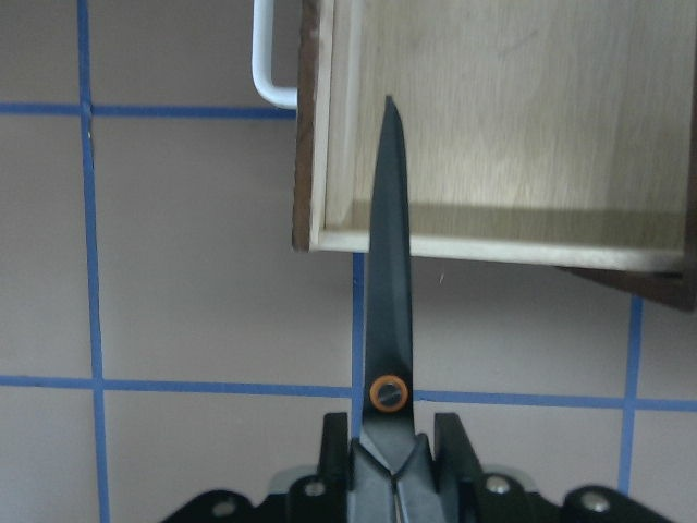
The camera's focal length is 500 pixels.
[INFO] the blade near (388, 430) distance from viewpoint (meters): 0.145
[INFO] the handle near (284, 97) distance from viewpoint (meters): 0.286
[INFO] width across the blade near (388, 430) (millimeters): 12
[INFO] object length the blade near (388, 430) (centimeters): 9.5
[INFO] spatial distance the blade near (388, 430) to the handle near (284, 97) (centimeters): 20.5
